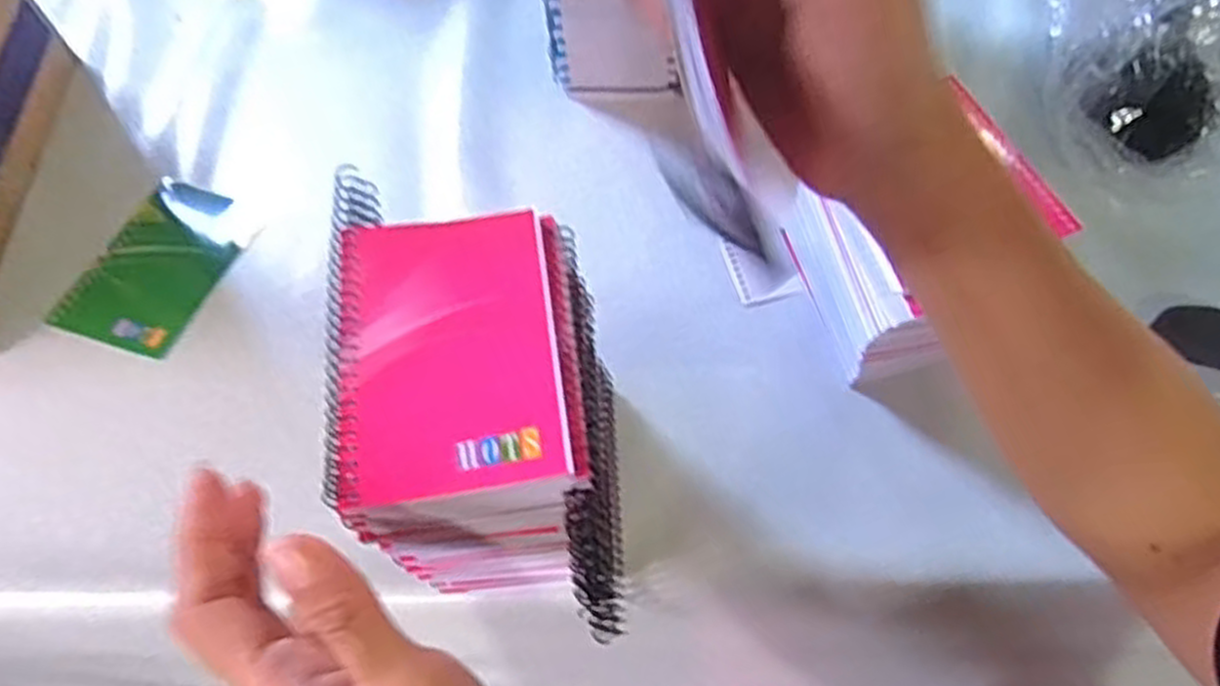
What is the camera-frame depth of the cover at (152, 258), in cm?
51.0
